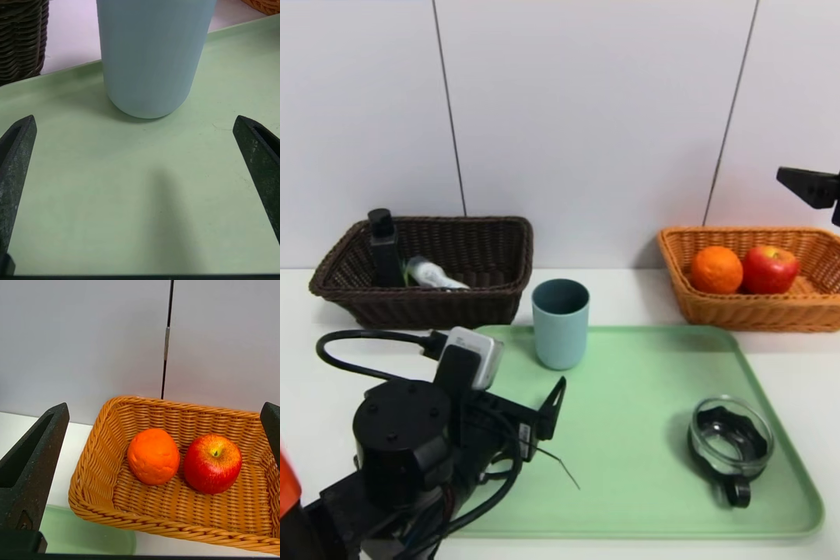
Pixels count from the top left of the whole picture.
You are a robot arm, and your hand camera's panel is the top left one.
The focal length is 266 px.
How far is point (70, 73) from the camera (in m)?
0.238
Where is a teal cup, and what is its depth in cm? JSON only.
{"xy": [153, 46], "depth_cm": 14.7}
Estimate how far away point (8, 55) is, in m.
0.197
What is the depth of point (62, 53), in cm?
27.8
